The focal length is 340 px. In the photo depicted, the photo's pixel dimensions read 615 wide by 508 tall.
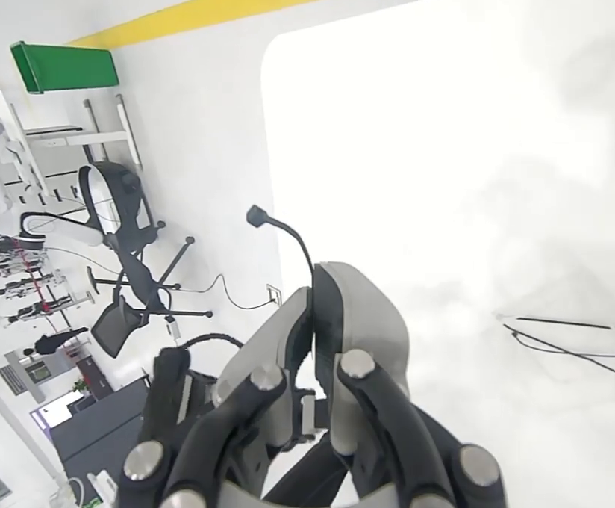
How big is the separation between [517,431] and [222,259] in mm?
2000

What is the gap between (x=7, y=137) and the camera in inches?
86.24

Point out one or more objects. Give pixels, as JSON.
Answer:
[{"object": "zip tie", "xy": [256, 216]}]

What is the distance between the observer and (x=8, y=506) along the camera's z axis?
5.282 m

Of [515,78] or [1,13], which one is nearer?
[515,78]

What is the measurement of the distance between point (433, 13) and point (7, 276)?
291.74 inches

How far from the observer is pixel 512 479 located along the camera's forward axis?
1.219 feet

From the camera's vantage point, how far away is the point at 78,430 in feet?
14.604

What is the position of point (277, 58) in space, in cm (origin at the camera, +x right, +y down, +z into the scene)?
(-3.6, -23.1, 42.4)

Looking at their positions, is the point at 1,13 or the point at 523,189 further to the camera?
the point at 1,13

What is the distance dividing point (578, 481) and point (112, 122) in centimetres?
308.7

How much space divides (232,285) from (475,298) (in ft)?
6.553

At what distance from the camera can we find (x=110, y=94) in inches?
97.05

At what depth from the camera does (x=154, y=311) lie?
2.404 metres

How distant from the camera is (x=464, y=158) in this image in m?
0.307

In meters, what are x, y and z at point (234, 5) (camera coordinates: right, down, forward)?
(-0.276, -0.933, 1.371)

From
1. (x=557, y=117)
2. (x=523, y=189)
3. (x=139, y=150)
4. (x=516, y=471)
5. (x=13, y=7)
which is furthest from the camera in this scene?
(x=13, y=7)

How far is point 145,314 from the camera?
7.579ft
